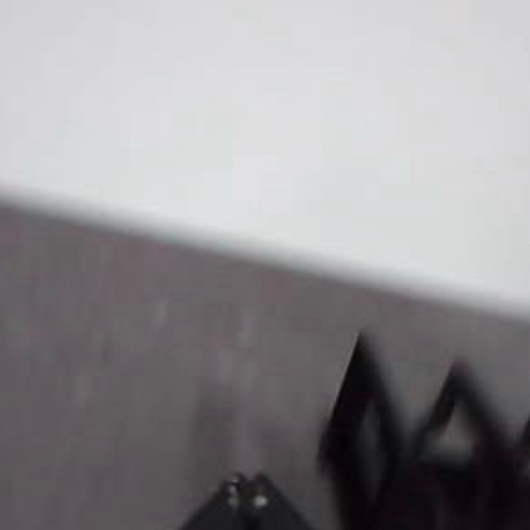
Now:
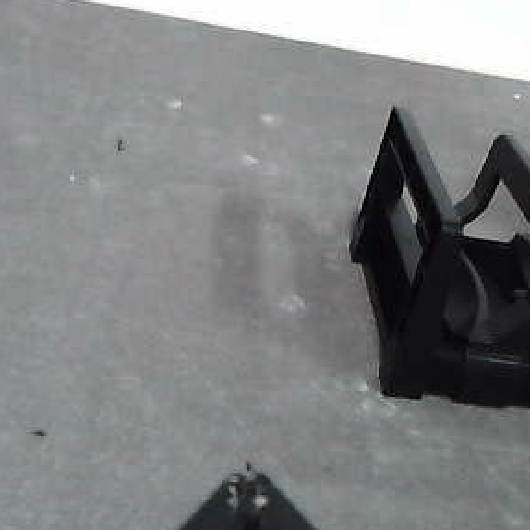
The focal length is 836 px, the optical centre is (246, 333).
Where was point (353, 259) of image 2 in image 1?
[322, 464]
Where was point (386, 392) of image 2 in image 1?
out of view
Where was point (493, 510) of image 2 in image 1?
out of view
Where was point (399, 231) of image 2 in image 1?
[365, 444]
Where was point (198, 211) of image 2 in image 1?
[176, 414]
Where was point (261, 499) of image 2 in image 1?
on the gripper
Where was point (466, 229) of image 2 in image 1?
[426, 443]
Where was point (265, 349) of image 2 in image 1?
out of view
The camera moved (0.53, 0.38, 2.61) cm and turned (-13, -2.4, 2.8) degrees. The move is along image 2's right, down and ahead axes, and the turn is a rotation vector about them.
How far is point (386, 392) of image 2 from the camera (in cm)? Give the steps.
Same point in image 1: out of view, so can't triangulate
Depth by eye ≈ 33.6 cm
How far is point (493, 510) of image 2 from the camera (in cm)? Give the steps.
Same point in image 1: out of view, so can't triangulate
Depth by eye ≈ 29.5 cm
